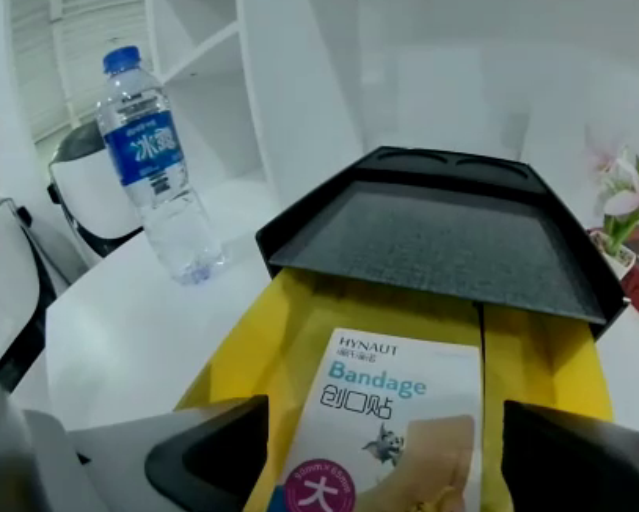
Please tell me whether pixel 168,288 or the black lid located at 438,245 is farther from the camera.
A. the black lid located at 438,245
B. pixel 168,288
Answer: B.
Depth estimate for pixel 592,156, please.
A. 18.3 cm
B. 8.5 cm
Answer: A.
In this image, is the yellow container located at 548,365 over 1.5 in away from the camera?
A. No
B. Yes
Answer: B.
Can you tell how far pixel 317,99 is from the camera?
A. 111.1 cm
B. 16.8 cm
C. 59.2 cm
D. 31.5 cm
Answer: D.
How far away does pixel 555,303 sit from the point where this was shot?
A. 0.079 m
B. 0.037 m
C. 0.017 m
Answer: A.
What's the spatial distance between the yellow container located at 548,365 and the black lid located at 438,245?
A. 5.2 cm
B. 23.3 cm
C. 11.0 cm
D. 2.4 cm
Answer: C.
